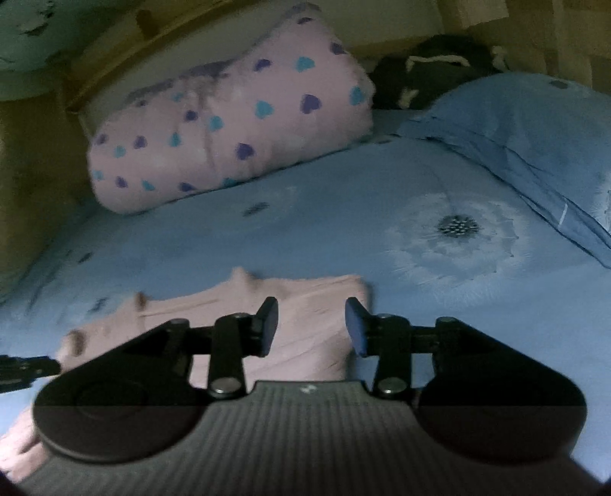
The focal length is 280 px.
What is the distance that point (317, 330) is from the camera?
0.226m

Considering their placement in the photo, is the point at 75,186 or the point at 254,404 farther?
the point at 75,186

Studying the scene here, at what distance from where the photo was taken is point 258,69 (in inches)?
22.39

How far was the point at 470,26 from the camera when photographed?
29.20 inches

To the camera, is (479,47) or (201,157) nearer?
(201,157)

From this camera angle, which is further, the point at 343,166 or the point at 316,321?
the point at 343,166

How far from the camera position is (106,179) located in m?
0.688

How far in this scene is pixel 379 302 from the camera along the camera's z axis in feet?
0.845

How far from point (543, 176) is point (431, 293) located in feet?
0.755

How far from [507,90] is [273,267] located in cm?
54.6

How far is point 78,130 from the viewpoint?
3.545 feet

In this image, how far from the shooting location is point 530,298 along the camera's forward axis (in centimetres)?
19.0

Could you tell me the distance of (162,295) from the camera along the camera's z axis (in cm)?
37.9

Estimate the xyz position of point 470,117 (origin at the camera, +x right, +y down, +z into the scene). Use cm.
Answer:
(31.3, -22.9, 45.6)

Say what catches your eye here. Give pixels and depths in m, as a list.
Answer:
- blue pillow (527, 145): 0.312 m

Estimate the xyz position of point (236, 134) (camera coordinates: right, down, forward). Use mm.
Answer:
(-167, -226, 602)

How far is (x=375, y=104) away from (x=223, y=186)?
2.127ft

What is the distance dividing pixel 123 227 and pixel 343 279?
0.802 m
